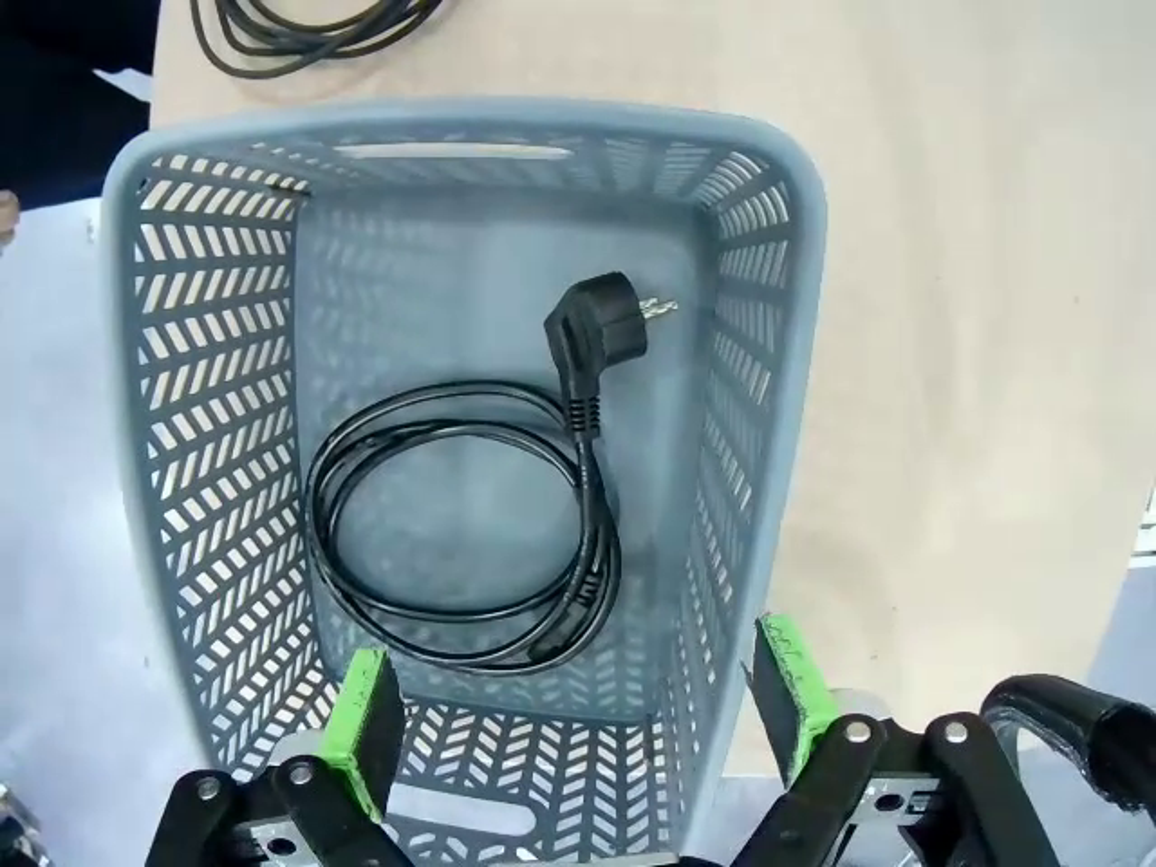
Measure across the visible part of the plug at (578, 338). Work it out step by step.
True size ≈ 3.4 cm
Endpoints: (546, 319), (616, 362)
Apparent size = √((616 - 546)² + (362 - 319)²) = 82 px
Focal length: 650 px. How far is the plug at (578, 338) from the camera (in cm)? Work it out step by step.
Depth = focal length · true size / apparent size = 650 · 3.4 / 82 = 27.0 cm
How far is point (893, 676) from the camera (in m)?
0.340
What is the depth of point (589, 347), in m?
0.252
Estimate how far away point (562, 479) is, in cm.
31.2
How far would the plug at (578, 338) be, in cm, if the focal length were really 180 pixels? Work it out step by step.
Depth = focal length · true size / apparent size = 180 · 3.4 / 82 = 7.5 cm
